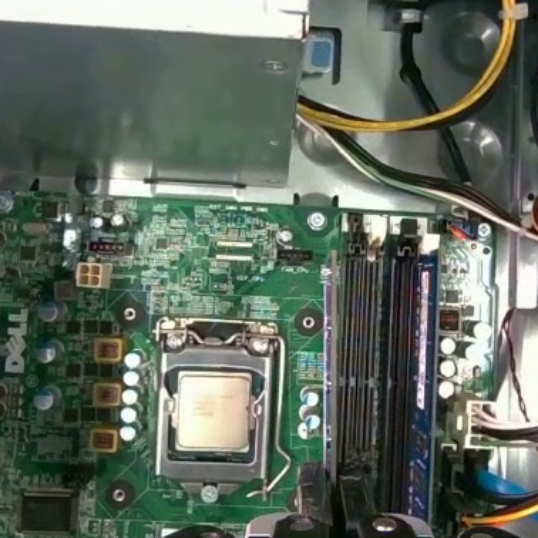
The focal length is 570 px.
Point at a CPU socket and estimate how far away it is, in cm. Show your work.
Pixel: (217, 365)
Endpoints: (219, 490), (220, 320)
Span in pixels = √((220 − 219)² + (490 − 320)²) = 170 px
True span ≈ 7.0 cm
Distance from the camera = focal length × true span ÷ span in pixels = 570 × 7.0 ÷ 170 = 23.5 cm
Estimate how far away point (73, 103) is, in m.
0.15
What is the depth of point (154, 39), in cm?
10.5
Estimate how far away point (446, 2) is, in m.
0.26
